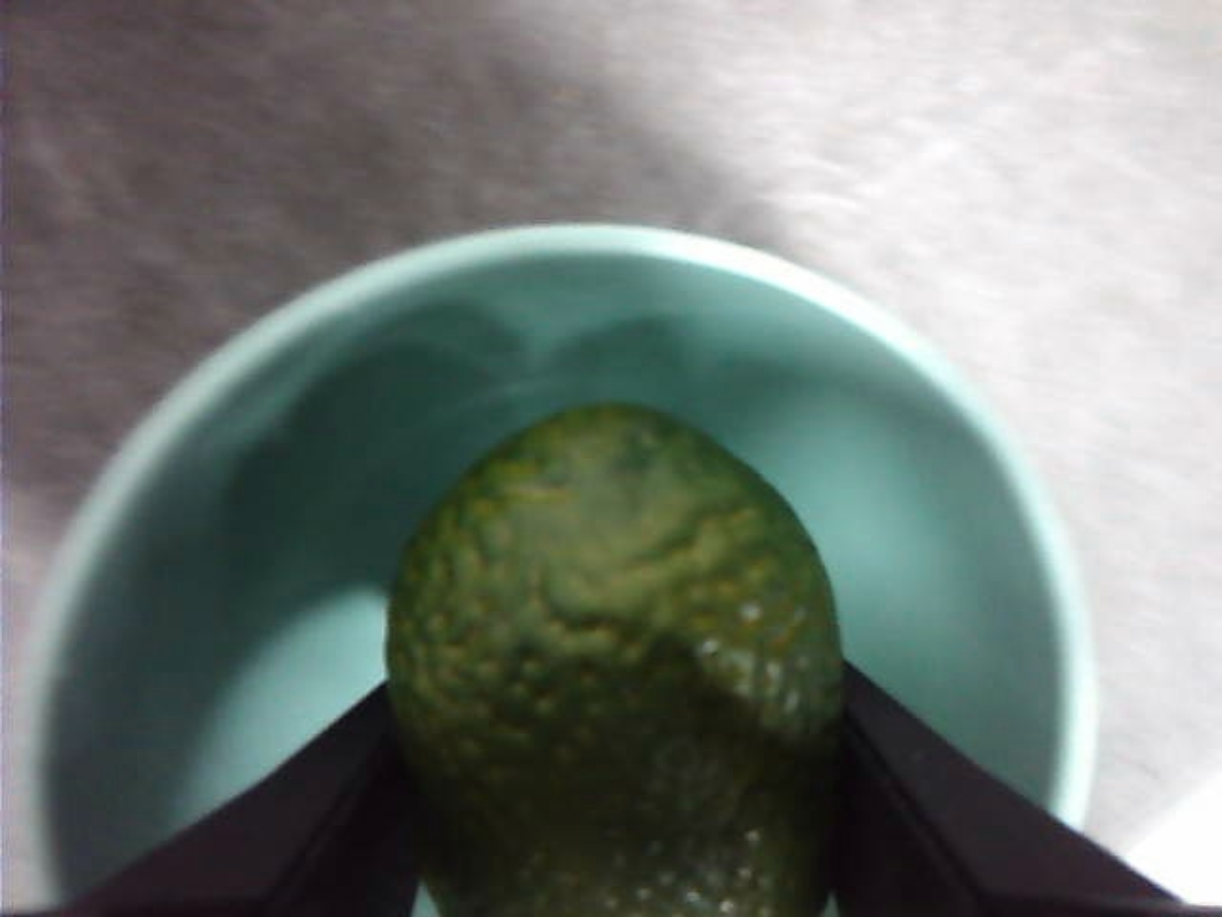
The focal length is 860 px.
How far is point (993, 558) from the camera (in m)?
0.128
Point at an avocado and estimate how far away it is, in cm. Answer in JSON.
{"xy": [613, 640], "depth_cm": 7.7}
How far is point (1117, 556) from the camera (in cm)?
17.5
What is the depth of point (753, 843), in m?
0.082
